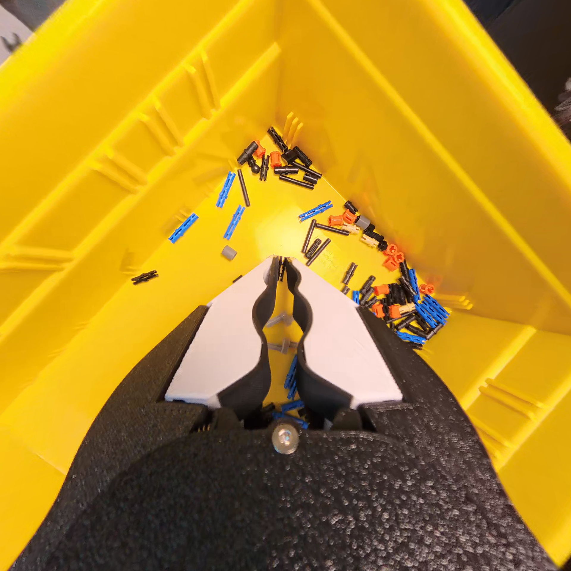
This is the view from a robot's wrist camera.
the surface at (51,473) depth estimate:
15.4cm
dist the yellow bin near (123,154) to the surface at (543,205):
14.9cm
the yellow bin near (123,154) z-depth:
8.7cm
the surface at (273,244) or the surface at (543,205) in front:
the surface at (543,205)
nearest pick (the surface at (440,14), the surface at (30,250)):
the surface at (440,14)
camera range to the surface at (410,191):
11.9cm
